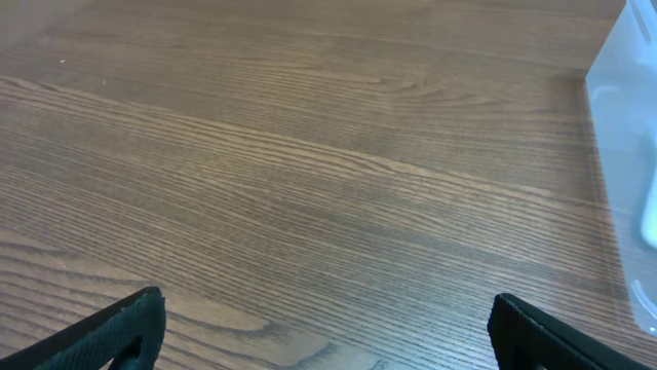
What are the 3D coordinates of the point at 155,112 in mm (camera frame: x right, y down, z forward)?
(-180, -76, 343)

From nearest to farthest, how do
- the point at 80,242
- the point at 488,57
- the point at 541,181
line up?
the point at 80,242 → the point at 541,181 → the point at 488,57

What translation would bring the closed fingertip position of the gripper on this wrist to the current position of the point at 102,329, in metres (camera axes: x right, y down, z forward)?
(-0.047, -0.004, -0.026)

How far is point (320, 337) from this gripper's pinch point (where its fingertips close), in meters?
0.122

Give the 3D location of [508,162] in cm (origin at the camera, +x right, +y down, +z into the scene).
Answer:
(15.8, -2.0, 29.4)

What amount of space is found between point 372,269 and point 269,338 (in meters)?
0.080

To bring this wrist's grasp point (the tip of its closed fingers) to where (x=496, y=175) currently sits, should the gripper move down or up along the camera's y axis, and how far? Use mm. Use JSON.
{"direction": "up", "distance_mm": 43}

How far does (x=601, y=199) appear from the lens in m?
0.267

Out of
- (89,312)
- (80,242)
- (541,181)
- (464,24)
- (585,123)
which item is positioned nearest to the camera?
(89,312)

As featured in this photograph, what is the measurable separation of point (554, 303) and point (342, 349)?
141 mm

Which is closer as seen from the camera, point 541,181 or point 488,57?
point 541,181

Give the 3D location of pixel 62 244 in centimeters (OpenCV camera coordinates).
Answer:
(-19.7, 4.3, 24.3)

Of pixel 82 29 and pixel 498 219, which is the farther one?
pixel 82 29

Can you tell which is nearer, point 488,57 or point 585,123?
point 585,123

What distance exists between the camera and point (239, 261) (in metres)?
0.234

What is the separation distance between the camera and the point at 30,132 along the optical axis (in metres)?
0.324

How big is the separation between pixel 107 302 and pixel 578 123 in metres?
0.430

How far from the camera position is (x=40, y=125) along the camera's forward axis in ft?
1.081

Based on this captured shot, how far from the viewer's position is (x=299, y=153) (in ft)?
0.993

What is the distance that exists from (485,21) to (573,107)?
7.89 inches

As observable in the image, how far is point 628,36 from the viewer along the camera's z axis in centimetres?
28.4

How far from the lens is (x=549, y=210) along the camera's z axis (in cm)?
26.1

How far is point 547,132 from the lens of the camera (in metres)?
0.319

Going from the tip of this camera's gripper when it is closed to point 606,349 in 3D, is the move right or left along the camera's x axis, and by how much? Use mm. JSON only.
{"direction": "right", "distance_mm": 54}

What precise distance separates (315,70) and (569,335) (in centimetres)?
36.9

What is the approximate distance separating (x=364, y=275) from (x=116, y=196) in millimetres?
210

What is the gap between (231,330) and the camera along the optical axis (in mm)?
205
